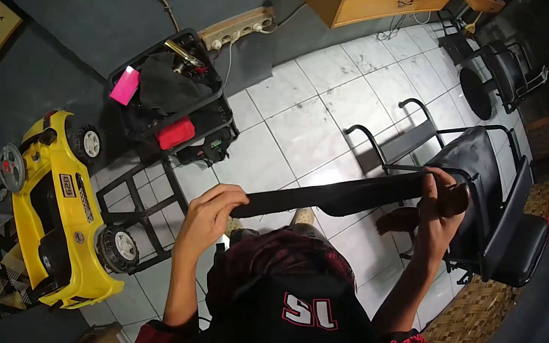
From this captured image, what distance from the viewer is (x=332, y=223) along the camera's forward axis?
1.29 meters

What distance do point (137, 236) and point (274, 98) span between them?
1.25m

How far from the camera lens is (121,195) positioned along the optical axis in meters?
1.21

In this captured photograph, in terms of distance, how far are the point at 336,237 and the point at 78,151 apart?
1345mm

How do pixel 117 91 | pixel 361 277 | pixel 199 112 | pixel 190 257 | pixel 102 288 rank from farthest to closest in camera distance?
pixel 361 277, pixel 199 112, pixel 117 91, pixel 102 288, pixel 190 257

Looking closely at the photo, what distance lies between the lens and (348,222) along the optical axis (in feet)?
4.25

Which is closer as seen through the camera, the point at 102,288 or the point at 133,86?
the point at 102,288

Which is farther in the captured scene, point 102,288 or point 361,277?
point 361,277

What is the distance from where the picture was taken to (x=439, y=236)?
0.749 ft

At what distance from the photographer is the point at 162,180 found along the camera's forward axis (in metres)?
1.26

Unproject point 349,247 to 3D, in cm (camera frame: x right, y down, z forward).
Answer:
(46.3, 45.9, 130.5)

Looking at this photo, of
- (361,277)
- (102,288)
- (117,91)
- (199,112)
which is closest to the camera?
(102,288)

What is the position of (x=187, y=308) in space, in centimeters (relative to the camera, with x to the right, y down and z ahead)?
(-13.7, 22.3, 30.7)

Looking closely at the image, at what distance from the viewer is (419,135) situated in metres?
1.14

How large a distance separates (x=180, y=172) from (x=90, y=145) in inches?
25.72

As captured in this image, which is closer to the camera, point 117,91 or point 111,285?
point 111,285

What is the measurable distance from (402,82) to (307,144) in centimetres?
88.6

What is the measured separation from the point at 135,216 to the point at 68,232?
84.7 centimetres

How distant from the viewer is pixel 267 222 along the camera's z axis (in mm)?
1270

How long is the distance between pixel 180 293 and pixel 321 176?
1.06 metres

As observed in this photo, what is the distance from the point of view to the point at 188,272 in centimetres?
31.2

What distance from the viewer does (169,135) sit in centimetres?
91.2

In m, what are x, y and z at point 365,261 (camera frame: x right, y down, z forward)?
(0.572, 0.552, 1.274)
